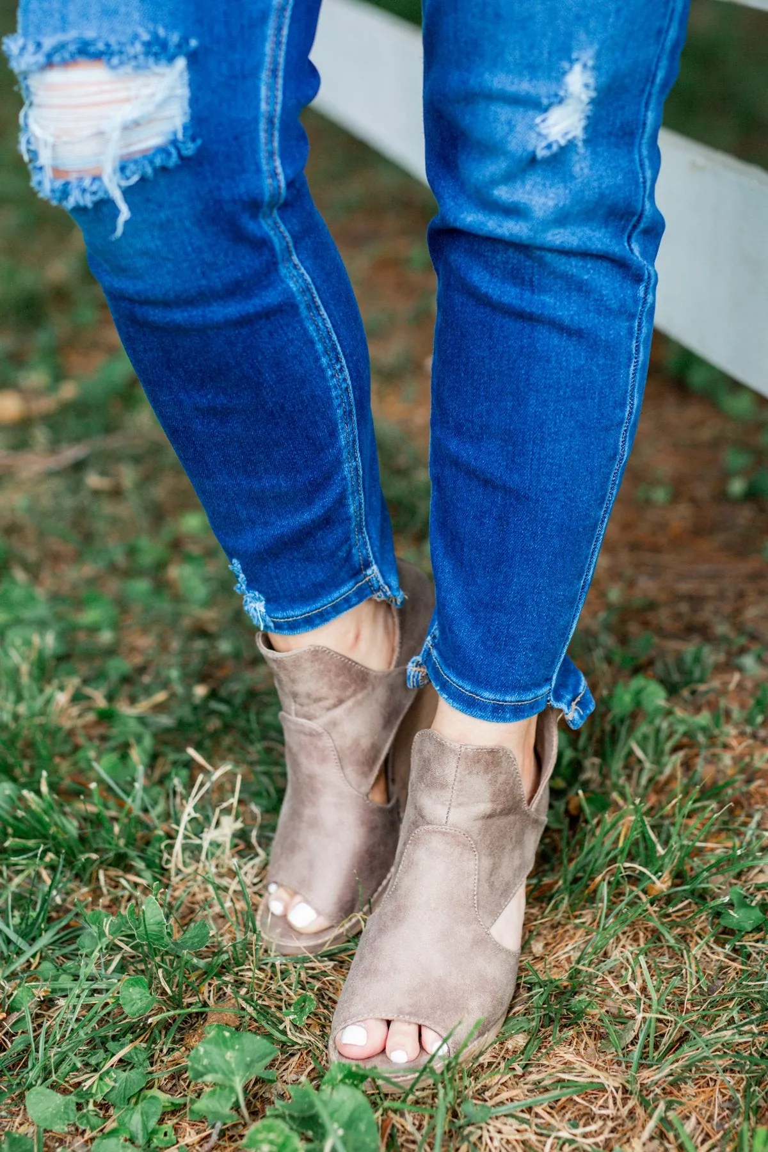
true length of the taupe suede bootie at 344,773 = 24 centimetres.
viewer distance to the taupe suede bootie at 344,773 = 94 centimetres.
